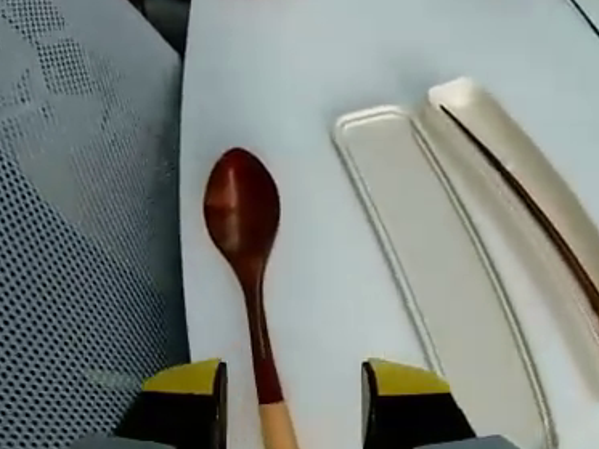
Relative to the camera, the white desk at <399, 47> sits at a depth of 0.249 m.
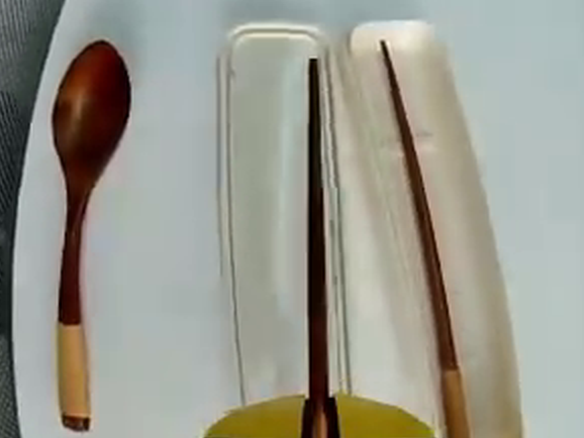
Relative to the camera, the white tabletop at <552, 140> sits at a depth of 0.227 m.
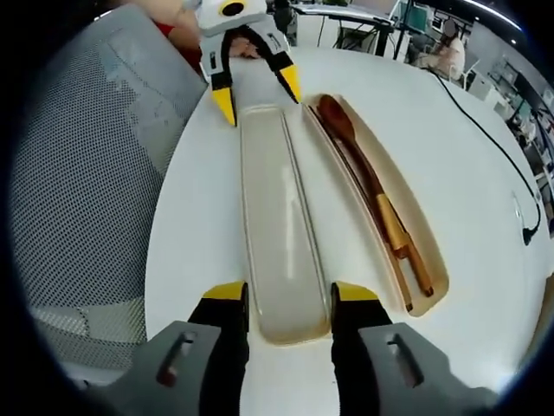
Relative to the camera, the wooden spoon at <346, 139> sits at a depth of 0.166 m.
